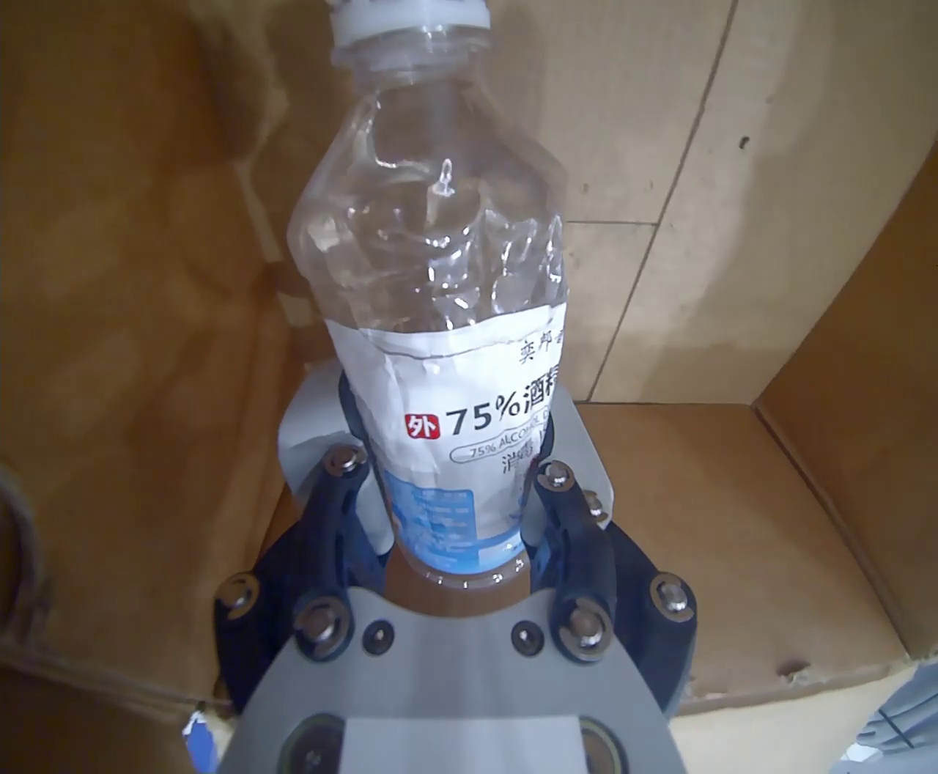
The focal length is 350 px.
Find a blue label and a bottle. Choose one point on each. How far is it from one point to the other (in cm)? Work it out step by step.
Blue label: at (437, 520), depth ≈ 10.1 cm
Bottle: at (425, 229), depth ≈ 6.2 cm
Offset across the image ≈ 6.6 cm
Depth offset = 10.1 − 6.2 = 3.9 cm
Total distance = √(offset across the image² + depth offset²) = √(6.6² + 3.9²) = 7.7 cm
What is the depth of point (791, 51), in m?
0.121
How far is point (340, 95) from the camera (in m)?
0.124
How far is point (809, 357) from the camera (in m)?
0.208
